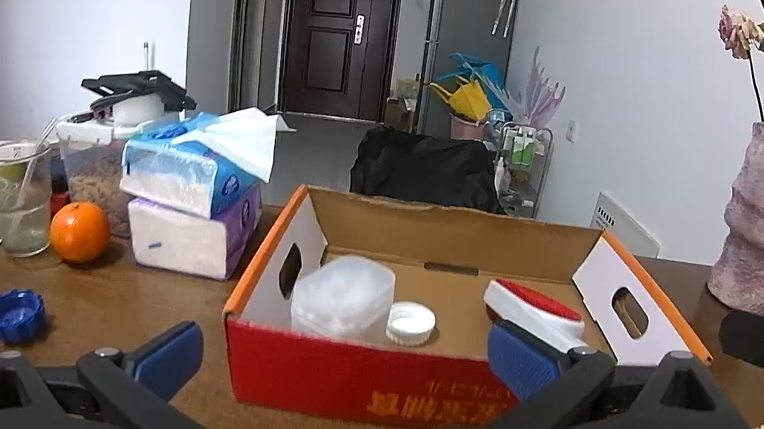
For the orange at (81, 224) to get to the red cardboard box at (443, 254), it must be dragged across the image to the right.
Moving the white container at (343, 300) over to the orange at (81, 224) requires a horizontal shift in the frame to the left.
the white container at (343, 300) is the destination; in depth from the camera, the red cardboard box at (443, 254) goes closer
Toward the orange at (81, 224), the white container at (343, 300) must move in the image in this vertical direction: up.
